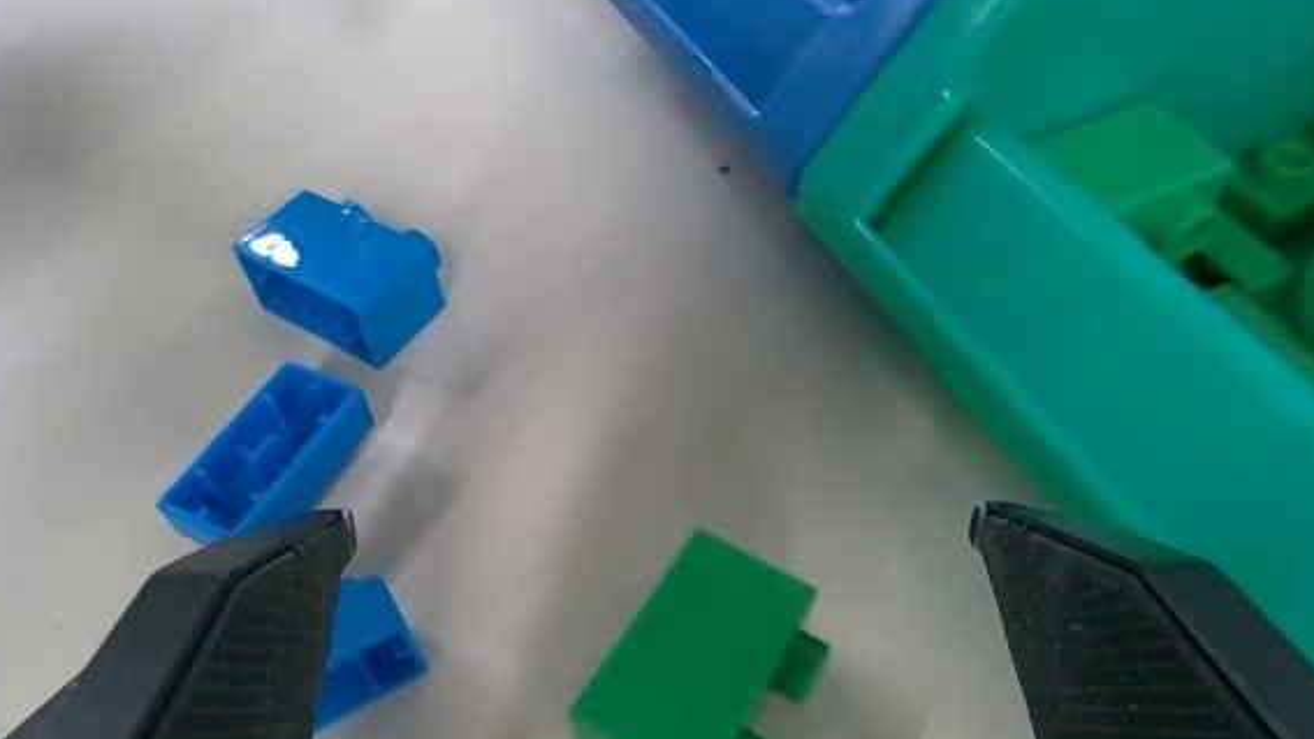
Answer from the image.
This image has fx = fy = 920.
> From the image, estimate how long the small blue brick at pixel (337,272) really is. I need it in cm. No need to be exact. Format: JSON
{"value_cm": 3}
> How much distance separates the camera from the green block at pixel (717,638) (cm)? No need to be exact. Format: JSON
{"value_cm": 12}
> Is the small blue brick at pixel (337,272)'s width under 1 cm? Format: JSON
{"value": false}
